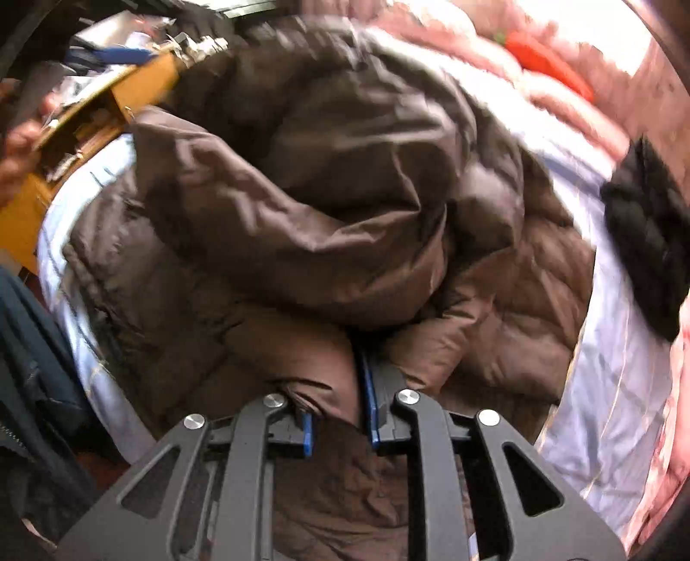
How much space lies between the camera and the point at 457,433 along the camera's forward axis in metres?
0.064

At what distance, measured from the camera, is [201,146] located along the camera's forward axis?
6.3cm

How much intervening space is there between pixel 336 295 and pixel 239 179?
1.87 inches

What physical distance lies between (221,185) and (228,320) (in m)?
0.046

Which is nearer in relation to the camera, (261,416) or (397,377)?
(261,416)

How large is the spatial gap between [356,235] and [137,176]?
0.256 feet

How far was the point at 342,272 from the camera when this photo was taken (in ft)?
0.277

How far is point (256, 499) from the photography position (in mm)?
39

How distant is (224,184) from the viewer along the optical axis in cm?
6.8

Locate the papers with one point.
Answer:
(105,32)

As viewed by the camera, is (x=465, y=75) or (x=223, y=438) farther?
(x=465, y=75)

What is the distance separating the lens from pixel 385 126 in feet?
0.253

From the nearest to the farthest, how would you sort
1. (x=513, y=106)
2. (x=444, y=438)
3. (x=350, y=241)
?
(x=444, y=438), (x=350, y=241), (x=513, y=106)

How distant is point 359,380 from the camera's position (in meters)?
0.091

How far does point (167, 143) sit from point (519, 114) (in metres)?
0.846

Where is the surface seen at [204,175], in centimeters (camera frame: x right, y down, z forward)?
(-4.0, -3.1, 6.6)

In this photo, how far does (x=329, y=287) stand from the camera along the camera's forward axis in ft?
0.280

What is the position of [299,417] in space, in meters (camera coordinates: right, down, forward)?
(-0.013, 0.041, 0.071)
